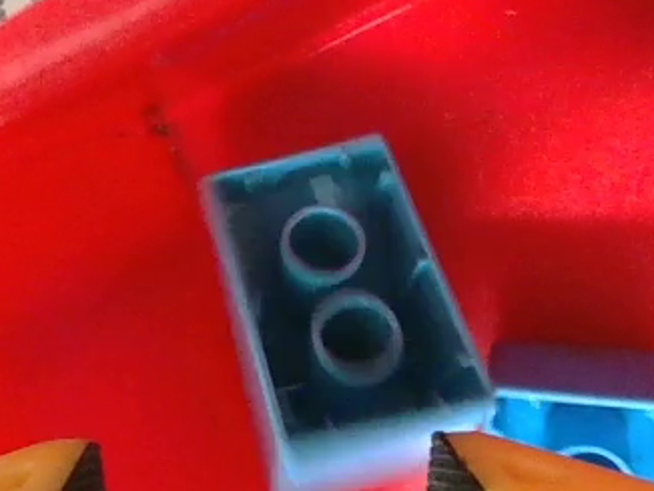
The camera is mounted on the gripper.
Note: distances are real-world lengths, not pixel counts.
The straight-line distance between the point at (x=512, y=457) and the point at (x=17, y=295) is 2.5 inches.
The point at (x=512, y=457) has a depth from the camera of 3.4 inches.
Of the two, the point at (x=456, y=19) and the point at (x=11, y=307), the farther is the point at (x=456, y=19).
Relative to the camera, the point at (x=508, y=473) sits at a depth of 3.2 inches.
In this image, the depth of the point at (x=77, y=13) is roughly 2.8 inches.
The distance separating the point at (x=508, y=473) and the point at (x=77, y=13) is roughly 2.4 inches.
